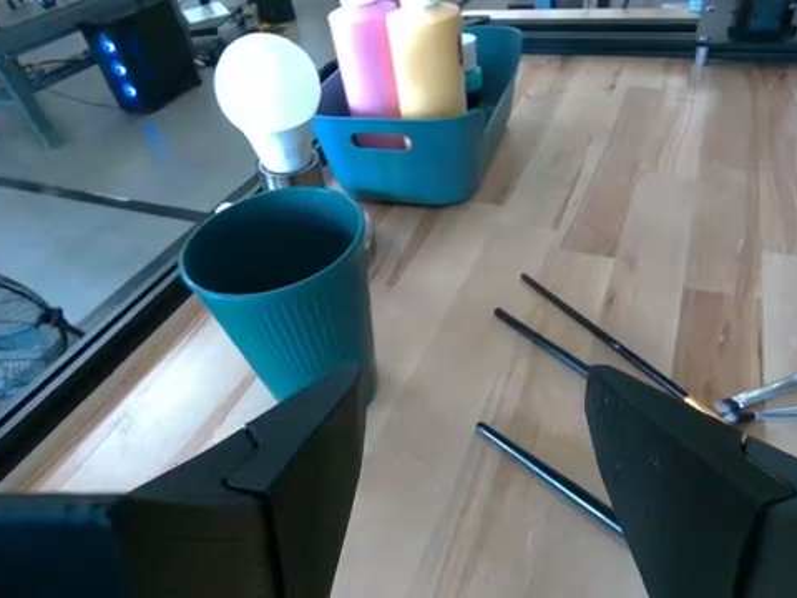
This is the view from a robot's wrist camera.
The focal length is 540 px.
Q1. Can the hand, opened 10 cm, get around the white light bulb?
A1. Yes.

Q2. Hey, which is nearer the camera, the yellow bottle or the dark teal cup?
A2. Should be the dark teal cup.

